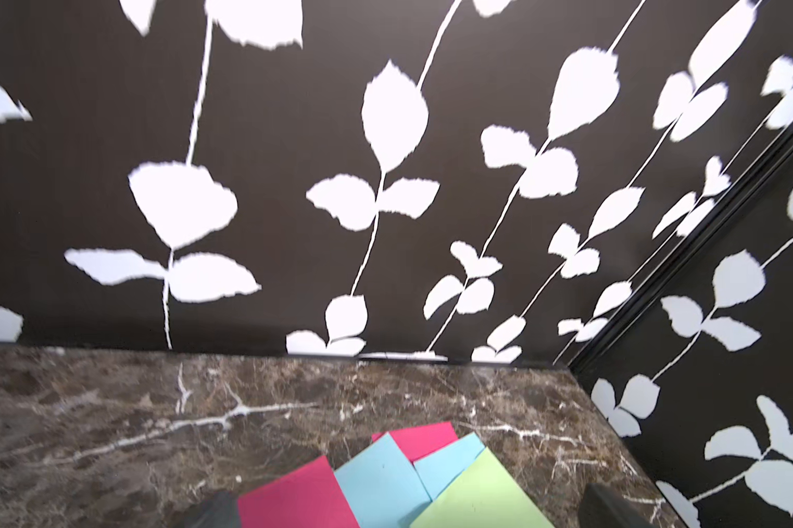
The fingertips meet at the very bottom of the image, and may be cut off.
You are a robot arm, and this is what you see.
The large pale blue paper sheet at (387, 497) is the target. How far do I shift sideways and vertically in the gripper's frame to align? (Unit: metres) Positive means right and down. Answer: (-0.021, 0.323)
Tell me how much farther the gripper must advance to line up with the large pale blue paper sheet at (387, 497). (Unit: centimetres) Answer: 23.3
